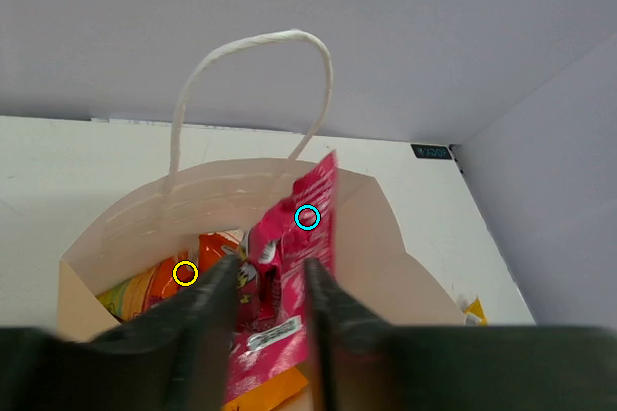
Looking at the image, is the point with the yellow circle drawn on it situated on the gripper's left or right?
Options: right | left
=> left
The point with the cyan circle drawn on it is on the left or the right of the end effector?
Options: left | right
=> right
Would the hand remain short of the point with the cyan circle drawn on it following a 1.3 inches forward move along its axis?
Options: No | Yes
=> No
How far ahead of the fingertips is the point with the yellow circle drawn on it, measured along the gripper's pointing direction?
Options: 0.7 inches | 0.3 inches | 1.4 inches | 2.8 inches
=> 2.8 inches
